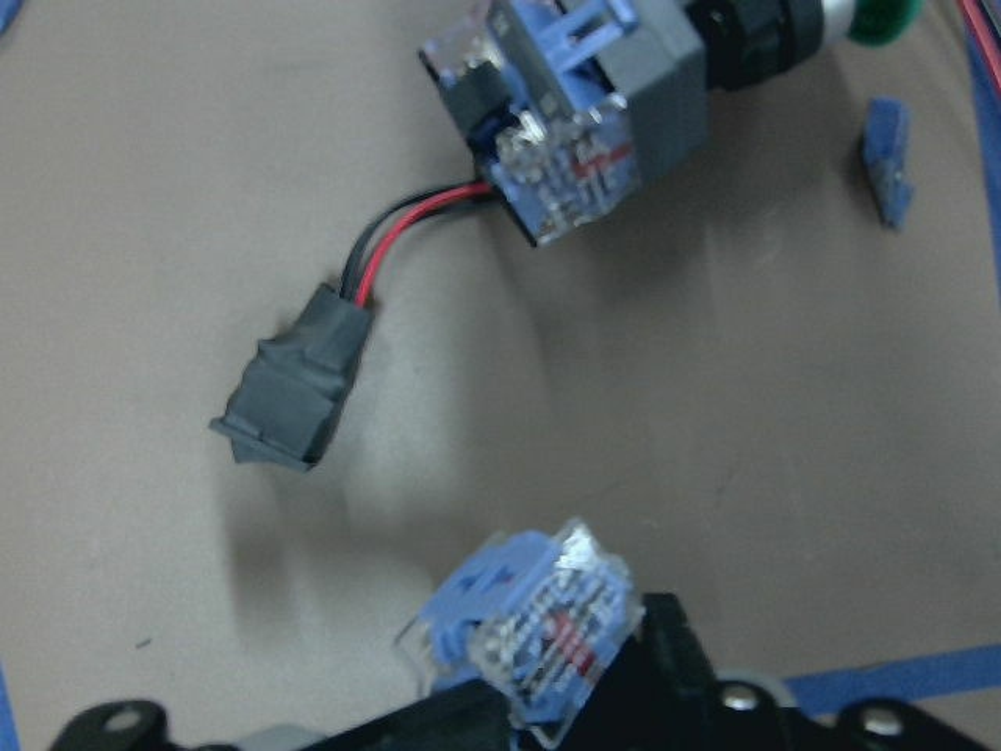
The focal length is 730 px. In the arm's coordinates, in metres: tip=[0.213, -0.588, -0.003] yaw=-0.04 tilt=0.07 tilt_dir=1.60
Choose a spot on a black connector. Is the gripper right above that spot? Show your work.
Black connector: at (283, 413)
Going straight down, the gripper lands at: (560, 636)
Gap right in the image ~ -0.054 m
Gap up in the image ~ 0.052 m
Image right, in the arm's axes = (cos(yaw), sin(yaw)) = (cos(-0.04), sin(-0.04)) = (0.999, -0.040)
Image up, in the arm's axes = (-sin(yaw), cos(yaw)) = (0.040, 0.999)
Move = gap right * image right + gap up * image up = -0.054 * (0.999, -0.040) + 0.052 * (0.040, 0.999) = (-0.052, 0.054) m
New position = tip + move = (0.213, -0.588) + (-0.052, 0.054) = (0.161, -0.534) m
Length of the move = sqrt((-0.052)**2 + 0.054**2) = 0.075 m
Lined up (within 0.02 m)? 0.075 >= 0.02, so no
